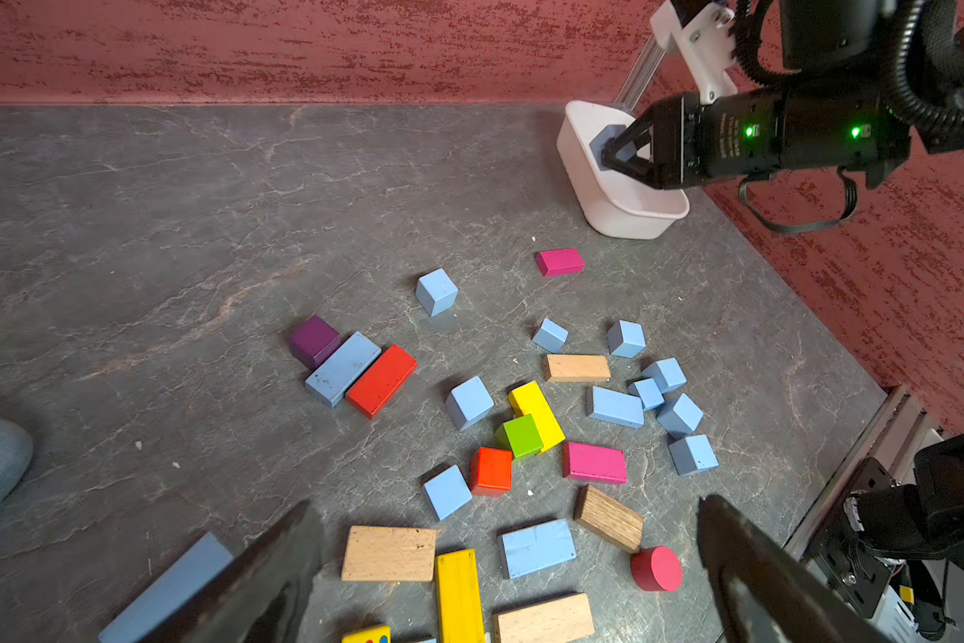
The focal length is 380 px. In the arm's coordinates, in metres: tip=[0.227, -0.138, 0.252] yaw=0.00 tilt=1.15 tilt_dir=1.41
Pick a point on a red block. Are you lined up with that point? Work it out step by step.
Red block: at (380, 382)
Spot straight below the gripper: (407, 577)
Error right in the picture ≈ -0.043 m
Error up in the picture ≈ 0.133 m
Picture right, in the arm's axes = (cos(yaw), sin(yaw)) = (cos(0.00), sin(0.00)) = (1.000, 0.000)
Picture up, in the arm's axes = (-sin(yaw), cos(yaw)) = (0.000, 1.000)
Move = error right × picture right + error up × picture up = -0.043 × (1.000, 0.000) + 0.133 × (0.000, 1.000) = (-0.043, 0.133) m
Goal = tip + move = (0.227, -0.138) + (-0.043, 0.133) = (0.184, -0.005) m
Distance to move = √((-0.043)² + 0.133²) = 0.140 m
Lined up (within 0.02 m)? 0.140 ≥ 0.02, so no
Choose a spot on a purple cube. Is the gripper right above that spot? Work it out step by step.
Purple cube: at (316, 339)
Spot straight below the gripper: (407, 577)
Error right in the picture ≈ -0.100 m
Error up in the picture ≈ 0.155 m
Picture right, in the arm's axes = (cos(yaw), sin(yaw)) = (cos(0.00), sin(0.00)) = (1.000, 0.000)
Picture up, in the arm's axes = (-sin(yaw), cos(yaw)) = (0.000, 1.000)
Move = error right × picture right + error up × picture up = -0.100 × (1.000, 0.000) + 0.155 × (0.000, 1.000) = (-0.100, 0.155) m
Goal = tip + move = (0.227, -0.138) + (-0.100, 0.155) = (0.127, 0.017) m
Distance to move = √((-0.100)² + 0.155²) = 0.184 m
Lined up (within 0.02 m)? 0.184 ≥ 0.02, so no
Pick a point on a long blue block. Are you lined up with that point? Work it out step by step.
Long blue block: at (618, 408)
Spot straight below the gripper: (407, 577)
Error right in the picture ≈ 0.199 m
Error up in the picture ≈ 0.143 m
Picture right, in the arm's axes = (cos(yaw), sin(yaw)) = (cos(0.00), sin(0.00)) = (1.000, 0.000)
Picture up, in the arm's axes = (-sin(yaw), cos(yaw)) = (0.000, 1.000)
Move = error right × picture right + error up × picture up = 0.199 × (1.000, 0.000) + 0.143 × (0.000, 1.000) = (0.199, 0.143) m
Goal = tip + move = (0.227, -0.138) + (0.199, 0.143) = (0.426, 0.005) m
Distance to move = √(0.199² + 0.143²) = 0.245 m
Lined up (within 0.02 m)? 0.245 ≥ 0.02, so no
